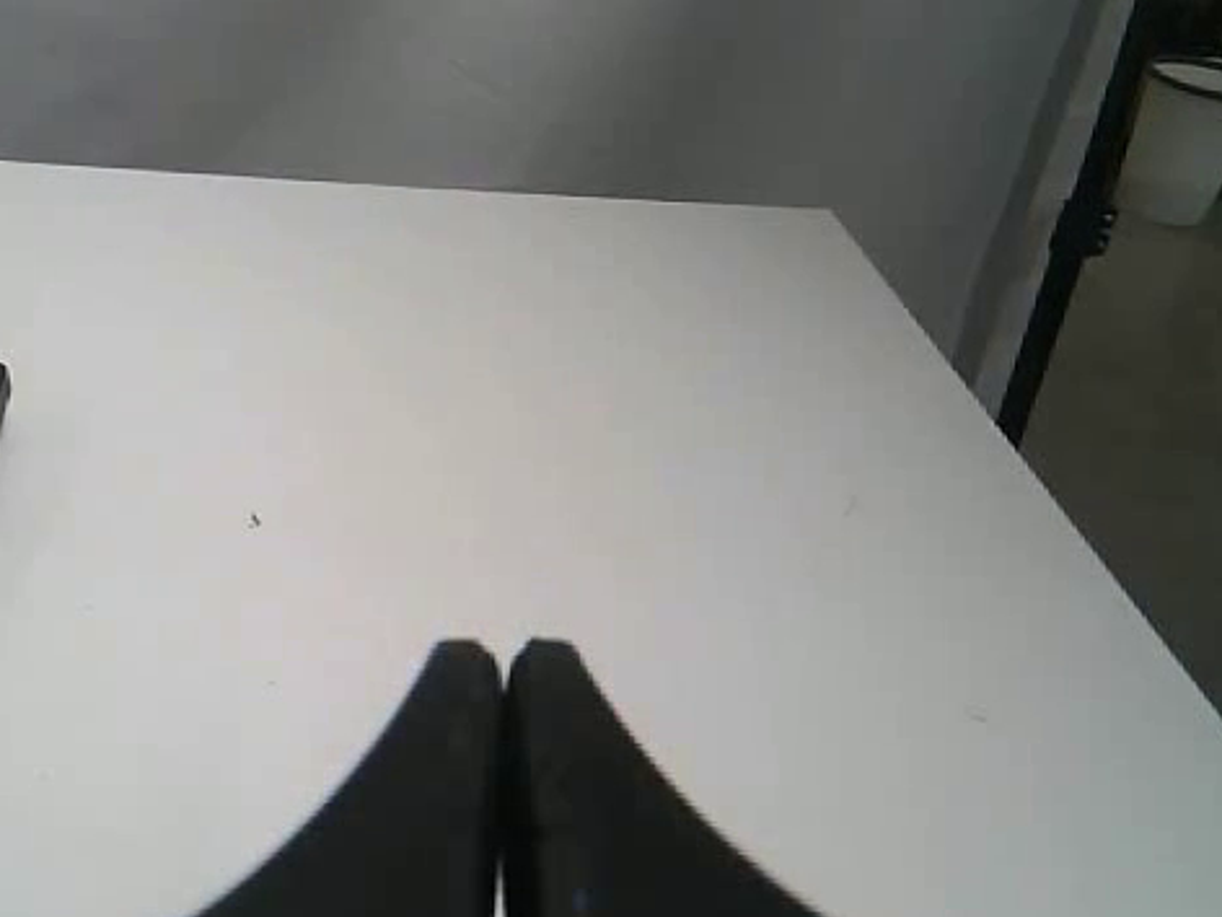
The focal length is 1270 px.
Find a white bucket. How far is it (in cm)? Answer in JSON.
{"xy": [1212, 133], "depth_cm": 287.9}
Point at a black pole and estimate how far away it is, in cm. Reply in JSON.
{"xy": [1099, 167], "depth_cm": 93.1}
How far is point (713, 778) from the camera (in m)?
0.356
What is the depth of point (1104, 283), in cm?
260.7
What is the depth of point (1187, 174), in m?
2.927
